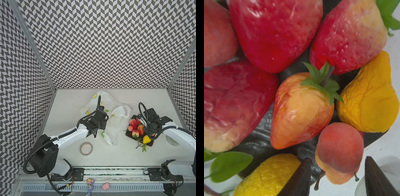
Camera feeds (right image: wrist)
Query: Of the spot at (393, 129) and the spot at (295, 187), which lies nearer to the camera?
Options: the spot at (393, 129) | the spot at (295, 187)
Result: the spot at (295, 187)
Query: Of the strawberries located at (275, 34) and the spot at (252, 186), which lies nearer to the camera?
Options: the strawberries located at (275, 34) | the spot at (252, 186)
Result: the strawberries located at (275, 34)
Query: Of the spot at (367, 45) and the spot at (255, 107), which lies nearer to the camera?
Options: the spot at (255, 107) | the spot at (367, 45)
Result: the spot at (367, 45)
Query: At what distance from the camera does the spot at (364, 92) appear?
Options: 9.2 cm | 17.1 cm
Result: 9.2 cm
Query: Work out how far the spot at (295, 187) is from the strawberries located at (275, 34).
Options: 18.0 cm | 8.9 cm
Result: 8.9 cm
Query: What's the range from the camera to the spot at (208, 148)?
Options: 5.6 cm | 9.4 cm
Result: 9.4 cm
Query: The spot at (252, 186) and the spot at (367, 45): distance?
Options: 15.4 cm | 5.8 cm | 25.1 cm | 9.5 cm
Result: 15.4 cm
